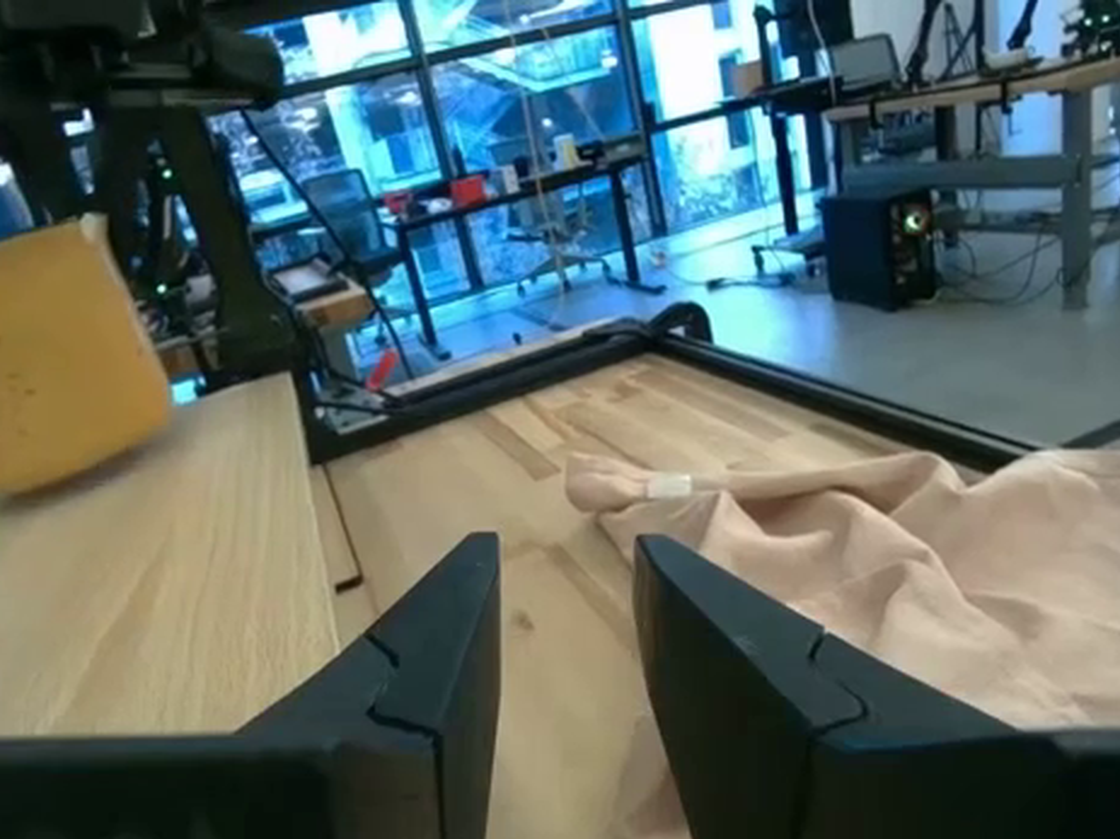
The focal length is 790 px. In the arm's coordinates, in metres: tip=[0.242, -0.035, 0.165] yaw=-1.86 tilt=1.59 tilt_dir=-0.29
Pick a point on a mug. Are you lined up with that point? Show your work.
Mug: pixel (3, 359)
Going straight down, the gripper lands: below the picture
Gap right in the picture ≈ -0.210 m
Gap up in the picture ≈ 0.200 m
Picture right, in the arm's axes = (cos(yaw), sin(yaw)) = (cos(-1.86), sin(-1.86)) = (-0.285, -0.958)
Picture up, in the arm's axes = (-sin(yaw), cos(yaw)) = (0.958, -0.285)
Move = gap right · picture right + gap up · picture up = -0.210 · (-0.285, -0.958) + 0.200 · (0.958, -0.285) = (0.251, 0.144) m
Goal = tip + move = (0.242, -0.035) + (0.251, 0.144) = (0.493, 0.109) m
Length of the move = √(0.251² + 0.144²) = 0.289 m
Lined up (within 0.02 m)? 0.289 ≥ 0.02, so no
